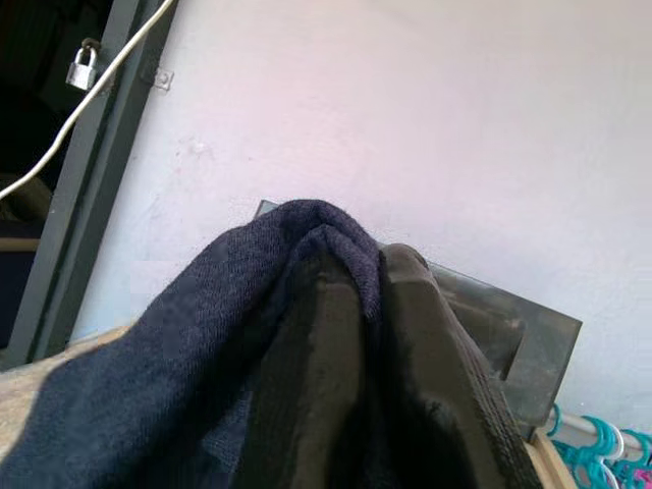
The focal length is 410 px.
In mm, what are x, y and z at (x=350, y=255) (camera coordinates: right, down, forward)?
(5, 3, 83)

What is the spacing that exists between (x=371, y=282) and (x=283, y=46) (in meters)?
0.72

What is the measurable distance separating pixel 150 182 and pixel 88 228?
13.6cm

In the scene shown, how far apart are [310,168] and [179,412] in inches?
25.57

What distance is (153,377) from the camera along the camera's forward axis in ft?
0.23

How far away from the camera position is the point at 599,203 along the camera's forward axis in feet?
2.03

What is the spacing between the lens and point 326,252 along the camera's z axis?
8.4 cm

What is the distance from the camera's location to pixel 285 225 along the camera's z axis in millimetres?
90

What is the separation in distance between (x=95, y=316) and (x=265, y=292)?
86.2cm

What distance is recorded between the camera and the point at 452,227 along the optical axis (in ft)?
2.13

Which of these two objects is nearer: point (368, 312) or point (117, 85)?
point (368, 312)

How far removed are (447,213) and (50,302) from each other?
716mm

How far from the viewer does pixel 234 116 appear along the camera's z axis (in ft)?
2.40

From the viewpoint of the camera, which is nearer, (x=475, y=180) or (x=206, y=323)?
(x=206, y=323)

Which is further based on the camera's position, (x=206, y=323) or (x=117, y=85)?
(x=117, y=85)

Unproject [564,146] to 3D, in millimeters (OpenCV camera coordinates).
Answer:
(364, -141, 621)

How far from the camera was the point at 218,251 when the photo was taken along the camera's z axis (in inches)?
3.44

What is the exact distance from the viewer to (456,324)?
0.222 ft

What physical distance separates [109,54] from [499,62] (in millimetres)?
652

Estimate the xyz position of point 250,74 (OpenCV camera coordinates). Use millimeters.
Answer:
(-130, -288, 723)

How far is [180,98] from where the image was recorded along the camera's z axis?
75.7cm
